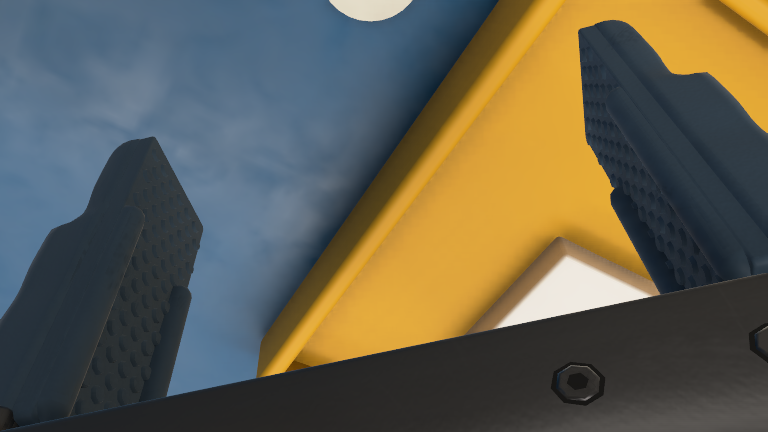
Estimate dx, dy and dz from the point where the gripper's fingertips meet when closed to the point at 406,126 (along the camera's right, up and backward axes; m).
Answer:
(0.012, 0.022, -0.144)

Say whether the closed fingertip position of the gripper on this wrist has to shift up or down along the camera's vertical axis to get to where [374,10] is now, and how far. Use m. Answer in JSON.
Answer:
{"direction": "up", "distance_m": 0.062}

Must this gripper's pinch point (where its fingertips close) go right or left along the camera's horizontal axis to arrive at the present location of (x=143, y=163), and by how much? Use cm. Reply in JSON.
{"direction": "left", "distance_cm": 4.9}

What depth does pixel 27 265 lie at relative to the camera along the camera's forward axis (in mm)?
334

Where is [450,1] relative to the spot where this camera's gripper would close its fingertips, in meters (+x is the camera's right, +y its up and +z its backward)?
(0.029, 0.067, -0.111)

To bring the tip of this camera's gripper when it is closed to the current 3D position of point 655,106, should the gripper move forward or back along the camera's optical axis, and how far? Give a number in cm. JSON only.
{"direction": "back", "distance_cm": 4.3}

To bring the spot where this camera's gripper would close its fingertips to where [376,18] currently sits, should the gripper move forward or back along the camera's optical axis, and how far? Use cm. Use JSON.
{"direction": "forward", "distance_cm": 11.0}

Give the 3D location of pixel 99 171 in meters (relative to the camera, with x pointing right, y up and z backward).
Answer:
(-0.130, 0.020, -0.303)

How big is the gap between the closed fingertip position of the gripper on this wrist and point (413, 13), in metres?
0.13

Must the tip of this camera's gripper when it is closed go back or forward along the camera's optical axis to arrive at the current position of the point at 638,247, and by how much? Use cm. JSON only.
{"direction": "back", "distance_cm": 3.3}

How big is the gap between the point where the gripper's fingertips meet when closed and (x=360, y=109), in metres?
0.14

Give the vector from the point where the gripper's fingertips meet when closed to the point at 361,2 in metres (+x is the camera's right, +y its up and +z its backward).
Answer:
(-0.007, 0.065, -0.106)

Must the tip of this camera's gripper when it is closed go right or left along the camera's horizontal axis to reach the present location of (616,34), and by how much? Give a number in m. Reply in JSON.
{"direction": "right", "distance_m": 0.048}

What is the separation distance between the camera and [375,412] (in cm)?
6.3

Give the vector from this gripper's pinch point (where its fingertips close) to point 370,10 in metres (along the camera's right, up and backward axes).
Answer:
(-0.003, 0.062, -0.108)

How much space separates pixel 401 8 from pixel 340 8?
0.94 inches

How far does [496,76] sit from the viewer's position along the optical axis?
0.25 metres

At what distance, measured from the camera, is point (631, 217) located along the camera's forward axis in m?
0.12
